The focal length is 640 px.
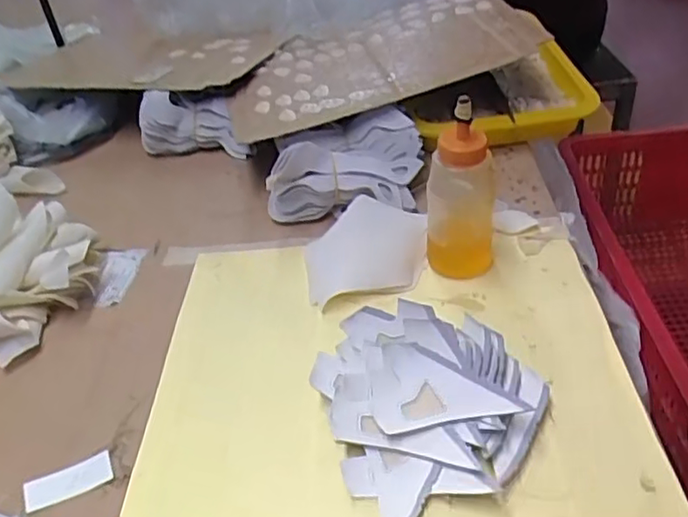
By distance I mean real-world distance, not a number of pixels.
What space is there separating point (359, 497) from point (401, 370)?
77 millimetres

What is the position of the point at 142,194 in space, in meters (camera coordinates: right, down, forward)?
(-0.201, -0.064, 0.640)

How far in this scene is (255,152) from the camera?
0.67 m

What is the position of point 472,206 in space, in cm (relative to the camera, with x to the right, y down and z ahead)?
(9.4, -3.8, 46.5)

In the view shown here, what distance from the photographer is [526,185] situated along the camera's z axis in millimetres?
593

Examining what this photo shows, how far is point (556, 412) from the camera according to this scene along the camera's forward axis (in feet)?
1.30

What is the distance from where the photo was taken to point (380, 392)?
382 mm

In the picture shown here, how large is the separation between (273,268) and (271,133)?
5.43 inches

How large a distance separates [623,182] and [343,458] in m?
0.94

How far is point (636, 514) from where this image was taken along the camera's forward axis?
1.108 feet

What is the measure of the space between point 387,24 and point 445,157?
0.35 m

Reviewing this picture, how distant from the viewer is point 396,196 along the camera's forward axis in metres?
0.56

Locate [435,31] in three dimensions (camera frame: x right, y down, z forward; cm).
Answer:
(10.4, -25.6, 71.9)

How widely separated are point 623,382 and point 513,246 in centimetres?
15.1

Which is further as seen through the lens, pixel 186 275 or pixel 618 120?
pixel 618 120

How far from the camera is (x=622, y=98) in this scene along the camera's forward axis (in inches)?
56.67

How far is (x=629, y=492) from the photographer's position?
348 mm

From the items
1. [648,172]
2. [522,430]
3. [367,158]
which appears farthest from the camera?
[648,172]

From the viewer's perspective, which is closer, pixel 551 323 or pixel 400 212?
pixel 551 323

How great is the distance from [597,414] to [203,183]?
16.62 inches

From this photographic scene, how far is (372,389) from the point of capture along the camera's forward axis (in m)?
0.38

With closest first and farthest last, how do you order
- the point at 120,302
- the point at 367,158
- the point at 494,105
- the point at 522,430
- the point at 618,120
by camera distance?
the point at 522,430 < the point at 120,302 < the point at 367,158 < the point at 494,105 < the point at 618,120

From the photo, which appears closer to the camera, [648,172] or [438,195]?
[438,195]
